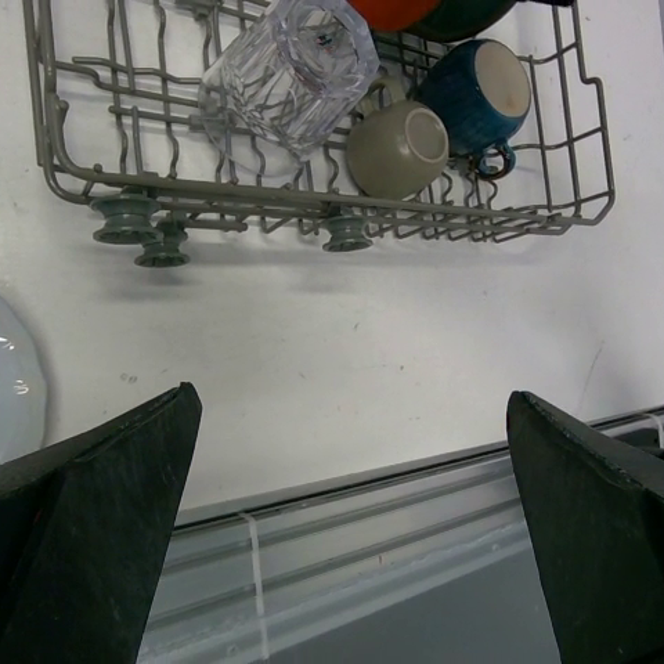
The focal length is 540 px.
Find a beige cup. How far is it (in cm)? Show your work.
Pixel: (397, 148)
Endpoints: (357, 183), (427, 106)
Apparent size = √((427 - 357)² + (183 - 106)²) = 104 px
True size ≈ 7.3 cm
Depth = focal length × true size / apparent size = 540 × 7.3 / 104 = 37.9 cm
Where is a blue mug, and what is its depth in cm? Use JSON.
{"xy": [477, 89], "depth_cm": 40.5}
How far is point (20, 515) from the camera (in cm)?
7.5
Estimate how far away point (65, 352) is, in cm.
30.0
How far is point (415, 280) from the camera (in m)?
0.451
